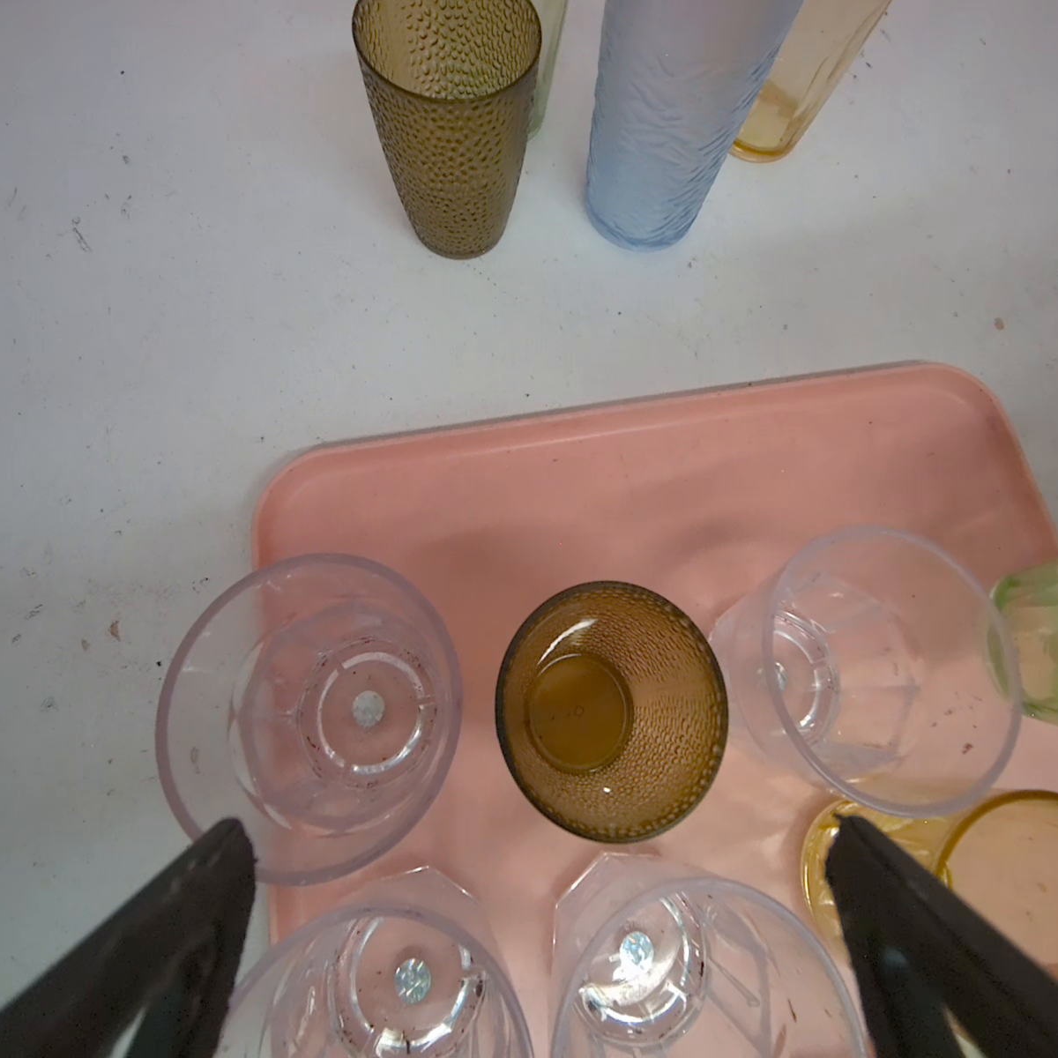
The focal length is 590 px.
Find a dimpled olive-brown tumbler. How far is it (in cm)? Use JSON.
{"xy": [449, 56], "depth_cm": 28.3}
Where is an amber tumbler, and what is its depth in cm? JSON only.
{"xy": [614, 699], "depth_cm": 25.9}
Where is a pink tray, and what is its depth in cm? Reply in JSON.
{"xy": [672, 494], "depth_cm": 29.4}
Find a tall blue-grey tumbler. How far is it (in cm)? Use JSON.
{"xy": [684, 53], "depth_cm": 23.3}
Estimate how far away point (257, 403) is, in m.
0.292
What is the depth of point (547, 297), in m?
0.325
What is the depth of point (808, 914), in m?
0.244
